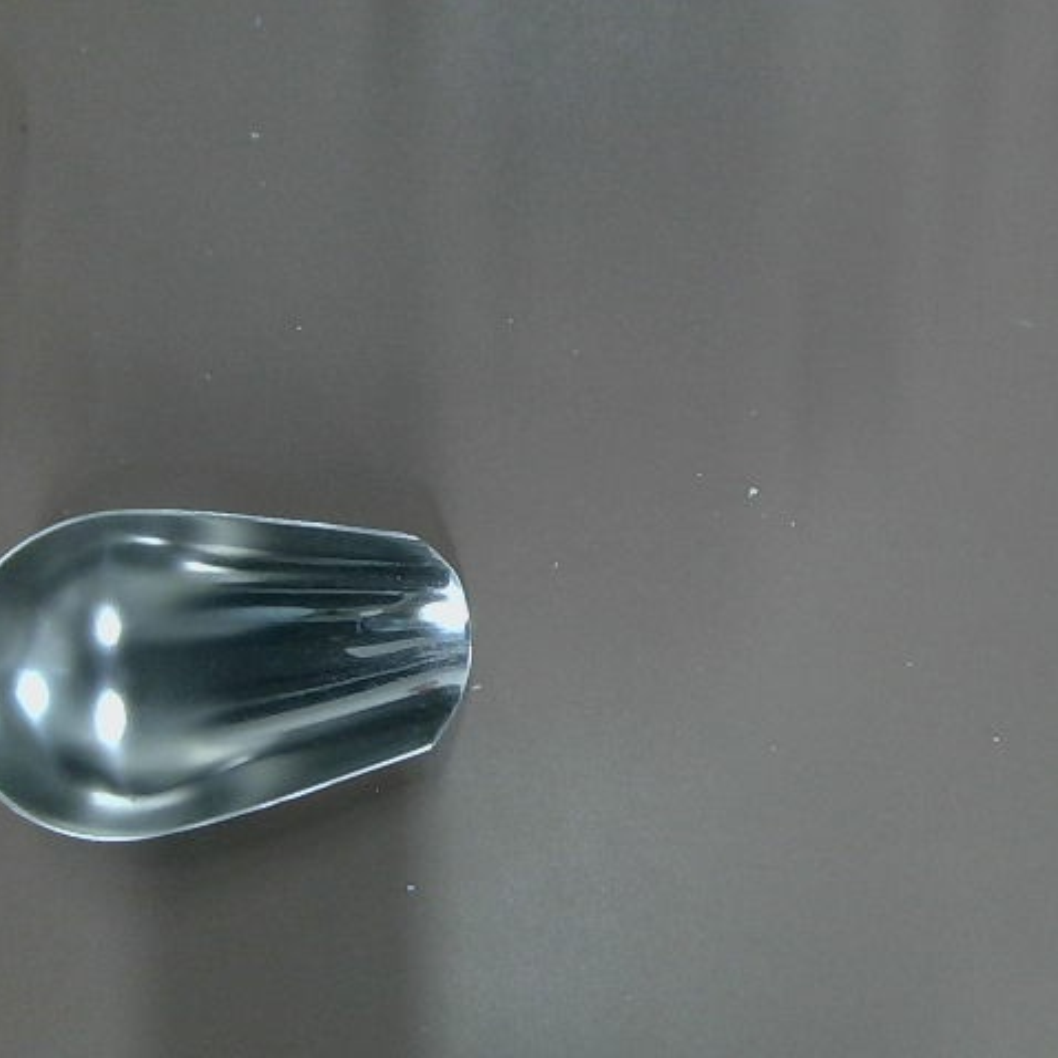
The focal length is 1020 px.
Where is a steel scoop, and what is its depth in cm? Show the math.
Location: (160, 671)
Opposite edges: (191, 512), (191, 826)
Apparent size = 826 − 512 = 314 px
Real size ≈ 9.5 cm
Distance = focal length × real size ÷ apparent size = 1020 × 9.5 ÷ 314 = 30.9 cm
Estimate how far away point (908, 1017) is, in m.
0.356
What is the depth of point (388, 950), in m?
0.346
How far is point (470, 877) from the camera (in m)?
0.347
